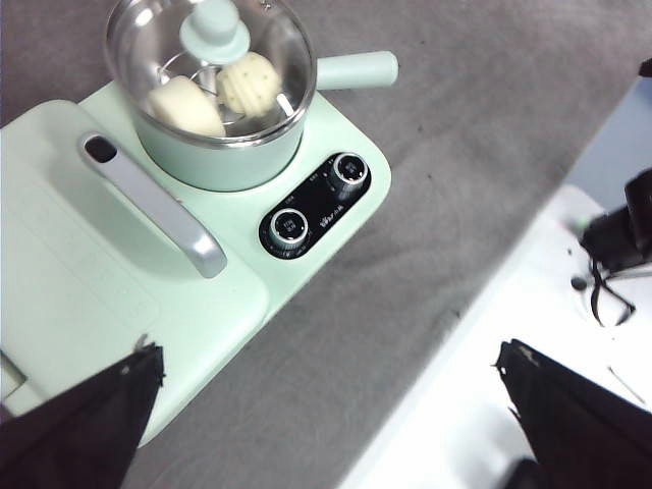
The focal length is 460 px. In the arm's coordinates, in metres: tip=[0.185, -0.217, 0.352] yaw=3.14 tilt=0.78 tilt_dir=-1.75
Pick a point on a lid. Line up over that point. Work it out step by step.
Lid: at (236, 60)
Going straight down, the gripper lands at: (275, 417)
Error right in the image: about -0.046 m
Error up in the image: about 0.235 m
Image right, in the arm's axes = (cos(yaw), sin(yaw)) = (cos(3.14), sin(3.14)) = (-1.000, 0.002)
Image up, in the arm's axes = (-sin(yaw), cos(yaw)) = (-0.002, -1.000)
Move = error right * image right + error up * image up = -0.046 * (-1.000, 0.002) + 0.235 * (-0.002, -1.000) = (0.046, -0.235) m
Target = tip + move = (0.185, -0.217) + (0.046, -0.235) = (0.231, -0.452) m
Length of the move = sqrt(0.046^2 + (-0.235)^2) = 0.239 m
Lined up before the move (within 0.02 m)? 0.239 >= 0.02, so no
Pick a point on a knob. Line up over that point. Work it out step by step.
Knob: at (288, 226)
Going straight down, the gripper lands at: (275, 417)
Error right in the image: about 0.001 m
Error up in the image: about 0.152 m
Image right, in the arm's axes = (cos(yaw), sin(yaw)) = (cos(3.14), sin(3.14)) = (-1.000, 0.002)
Image up, in the arm's axes = (-sin(yaw), cos(yaw)) = (-0.002, -1.000)
Move = error right * image right + error up * image up = 0.001 * (-1.000, 0.002) + 0.152 * (-0.002, -1.000) = (-0.001, -0.152) m
Target = tip + move = (0.185, -0.217) + (-0.001, -0.152) = (0.184, -0.369) m
Length of the move = sqrt((-0.001)^2 + (-0.152)^2) = 0.152 m
Lined up before the move (within 0.02 m)? 0.152 >= 0.02, so no
